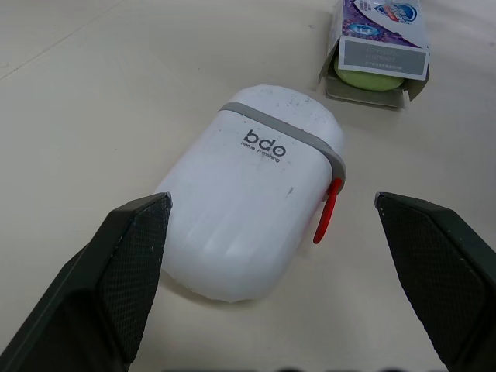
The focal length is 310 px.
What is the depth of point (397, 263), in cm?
9.2
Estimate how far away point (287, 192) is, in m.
0.123
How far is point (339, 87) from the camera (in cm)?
23.2
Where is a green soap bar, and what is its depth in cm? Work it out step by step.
Location: (364, 80)
Endpoints: (334, 69), (395, 87)
Size in pixels = sqrt((395 - 334)^2 + (87 - 69)^2) = 64 px
Real size: about 4.8 cm
Distance = focal length * real size / size in pixels = 310 * 4.8 / 64 = 23.2 cm
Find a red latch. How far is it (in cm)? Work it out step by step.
Location: (336, 182)
Endpoints: (316, 244), (337, 178)
Size in pixels = sqrt((337 - 316)^2 + (244 - 178)^2) = 69 px
Real size: about 3.3 cm
Distance = focal length * real size / size in pixels = 310 * 3.3 / 69 = 14.8 cm
